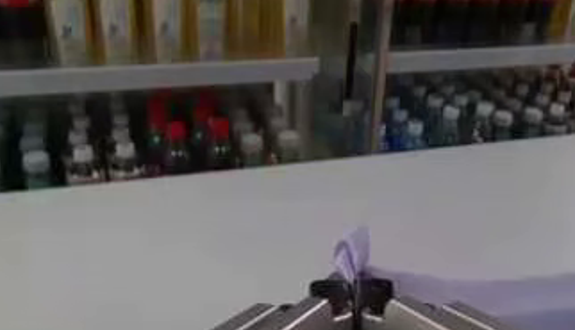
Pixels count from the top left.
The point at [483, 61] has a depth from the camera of 1121 mm.
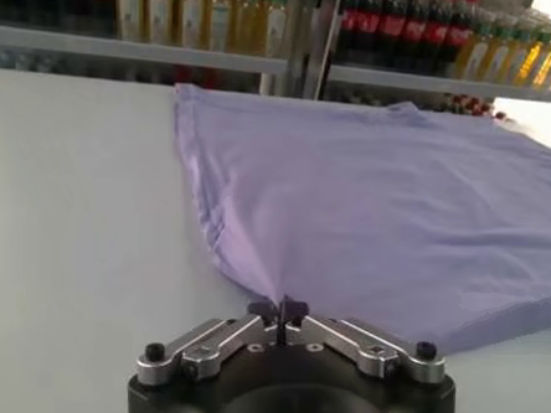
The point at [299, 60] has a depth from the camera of 1037 mm.
